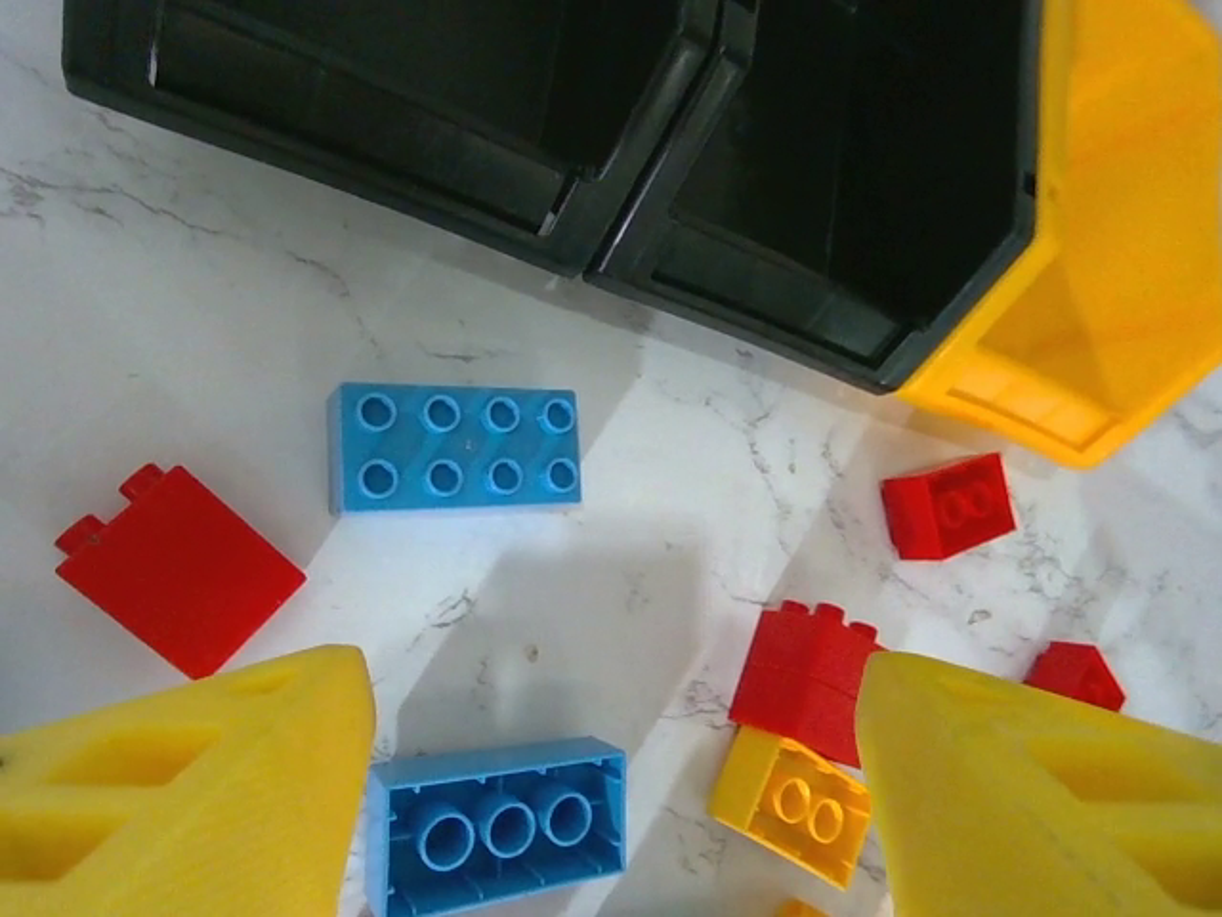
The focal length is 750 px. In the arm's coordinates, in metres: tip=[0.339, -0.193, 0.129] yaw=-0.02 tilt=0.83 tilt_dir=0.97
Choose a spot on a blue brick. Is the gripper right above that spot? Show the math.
Blue brick: at (413, 447)
Spot straight below the gripper: (386, 620)
Offset right in the image ≈ -0.001 m
Offset up in the image ≈ 0.043 m
Image right, in the arm's axes = (cos(yaw), sin(yaw)) = (cos(-0.02), sin(-0.02)) = (1.000, -0.020)
Image up, in the arm's axes = (-sin(yaw), cos(yaw)) = (0.020, 1.000)
Move = offset right · image right + offset up · image up = -0.001 · (1.000, -0.020) + 0.043 · (0.020, 1.000) = (0.000, 0.043) m
Target = tip + move = (0.339, -0.193) + (0.000, 0.043) = (0.339, -0.150) m
Length of the move = √(0.000² + 0.043²) = 0.043 m
Lined up (within 0.02 m)? 0.043 ≥ 0.02, so no
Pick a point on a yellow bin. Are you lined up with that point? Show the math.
Yellow bin: at (1100, 325)
Spot straight below the gripper: (386, 620)
Offset right in the image ≈ 0.280 m
Offset up in the image ≈ 0.118 m
Image right, in the arm's axes = (cos(yaw), sin(yaw)) = (cos(-0.02), sin(-0.02)) = (1.000, -0.020)
Image up, in the arm's axes = (-sin(yaw), cos(yaw)) = (0.020, 1.000)
Move = offset right · image right + offset up · image up = 0.280 · (1.000, -0.020) + 0.118 · (0.020, 1.000) = (0.282, 0.112) m
Target = tip + move = (0.339, -0.193) + (0.282, 0.112) = (0.621, -0.081) m
Length of the move = √(0.282² + 0.112²) = 0.303 m
Lined up (within 0.02 m)? 0.303 ≥ 0.02, so no
